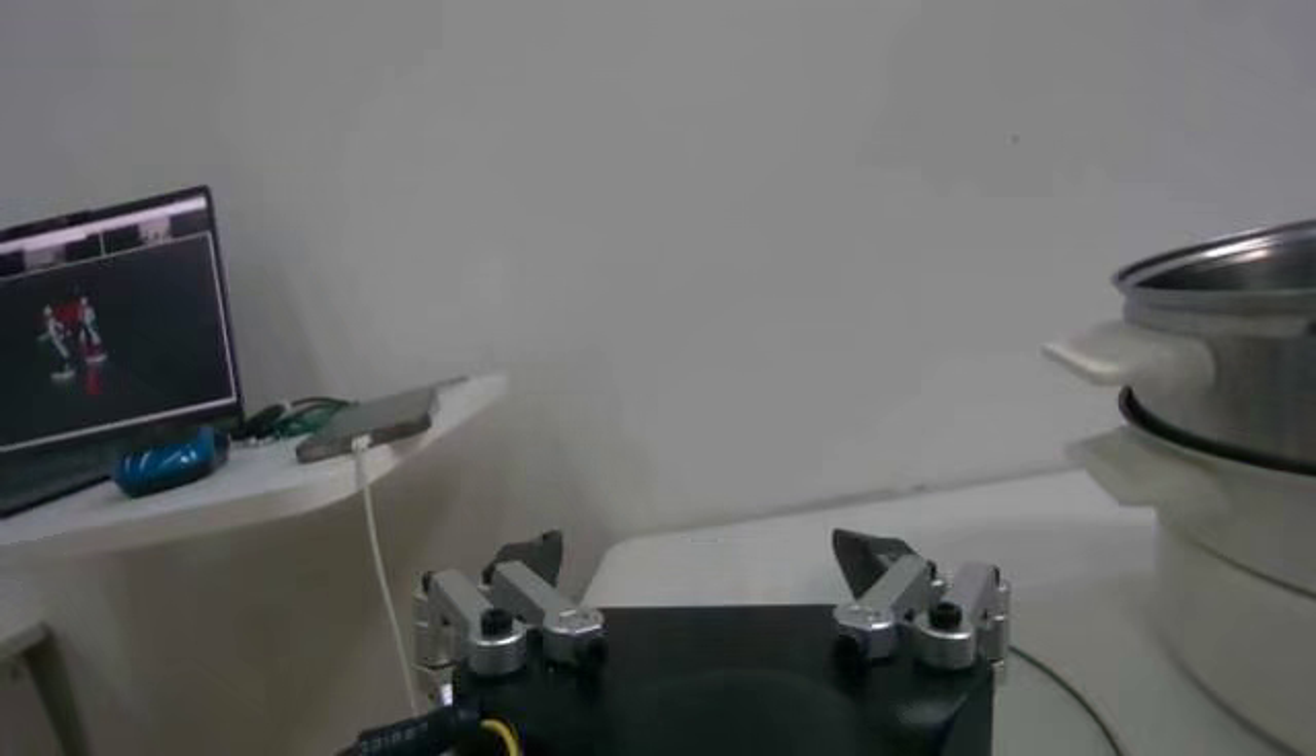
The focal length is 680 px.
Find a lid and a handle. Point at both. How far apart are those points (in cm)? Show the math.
Lid: pixel (1240, 274), depth ≈ 41.1 cm
Handle: pixel (1117, 356), depth ≈ 30.9 cm
Gap in the image plane ≈ 15.6 cm
Depth gap = 41.1 - 30.9 = 10.2 cm
Total distance = sqrt(gap in the image plane^2 + depth gap^2) = sqrt(15.6^2 + 10.2^2) = 18.6 cm
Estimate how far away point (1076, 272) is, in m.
0.63
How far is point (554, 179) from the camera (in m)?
0.70
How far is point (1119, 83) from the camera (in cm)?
59.5
